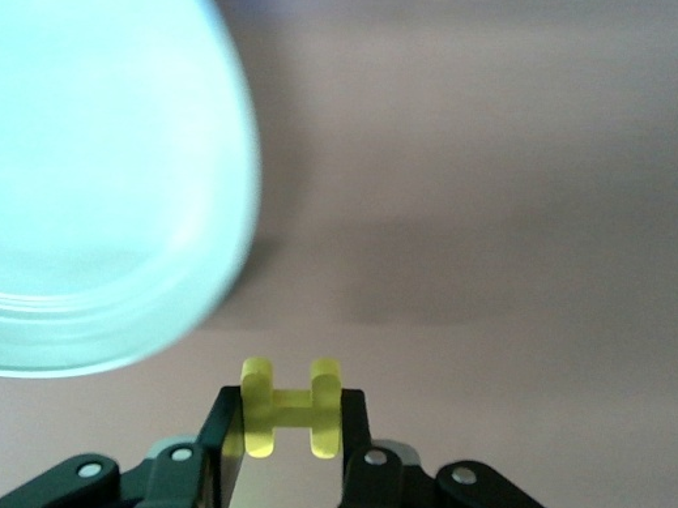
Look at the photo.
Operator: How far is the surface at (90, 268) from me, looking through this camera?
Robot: 19.3 cm
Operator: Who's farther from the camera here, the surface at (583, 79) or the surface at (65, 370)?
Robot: the surface at (65, 370)
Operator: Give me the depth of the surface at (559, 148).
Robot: 17.4 cm
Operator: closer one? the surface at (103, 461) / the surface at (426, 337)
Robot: the surface at (103, 461)
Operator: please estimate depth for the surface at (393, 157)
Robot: 17.5 cm
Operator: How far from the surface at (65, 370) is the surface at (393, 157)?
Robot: 15.0 cm
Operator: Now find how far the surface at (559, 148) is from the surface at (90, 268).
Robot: 17.8 cm
